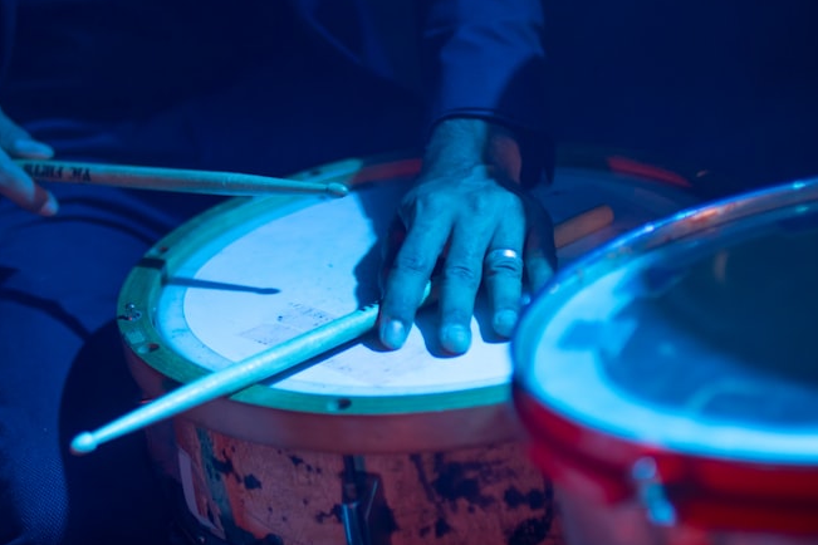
Operator: whether pixel (762, 103) is farther from the viewer than the white drum head near (334, 278)
(yes/no)
Robot: Yes.
Operator: whether the drumstick near (288, 356) is farther from the viewer than pixel (23, 162)
(yes/no)
Robot: No.
Operator: whether pixel (496, 461) is farther from the viewer than pixel (27, 55)
(yes/no)
Robot: No.
Operator: Judging from the image, how far is the drumstick near (288, 356) from the white drum head near (334, 278)? (Unit: m)
Robot: roughly 0.159 m
